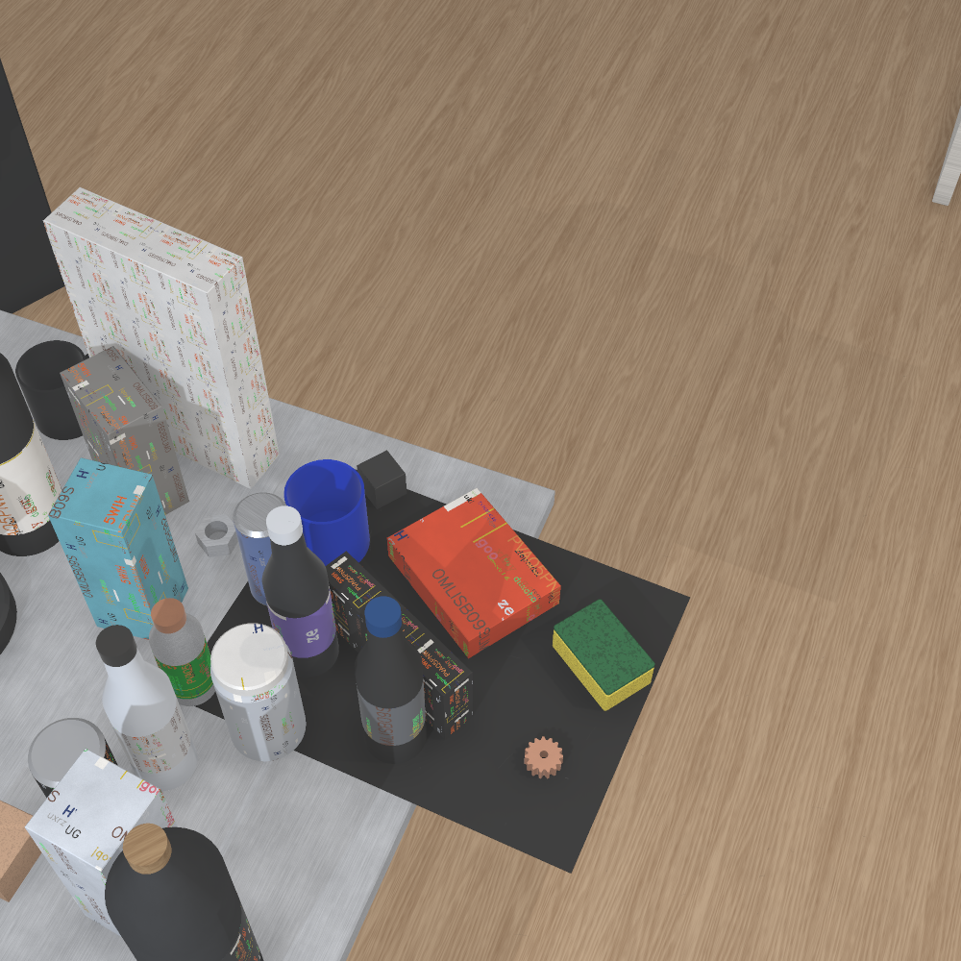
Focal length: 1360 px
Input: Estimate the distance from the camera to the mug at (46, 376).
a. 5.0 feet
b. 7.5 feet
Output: a
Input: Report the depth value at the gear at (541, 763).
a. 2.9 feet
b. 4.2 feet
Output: b
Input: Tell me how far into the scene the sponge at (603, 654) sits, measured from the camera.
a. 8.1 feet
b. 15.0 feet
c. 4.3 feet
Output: c
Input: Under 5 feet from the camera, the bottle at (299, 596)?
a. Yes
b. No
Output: a
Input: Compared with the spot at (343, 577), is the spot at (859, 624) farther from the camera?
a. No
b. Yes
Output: b
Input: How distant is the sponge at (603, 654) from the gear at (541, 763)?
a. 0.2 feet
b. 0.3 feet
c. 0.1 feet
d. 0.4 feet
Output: d
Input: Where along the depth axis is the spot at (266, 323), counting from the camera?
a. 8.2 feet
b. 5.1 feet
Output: a
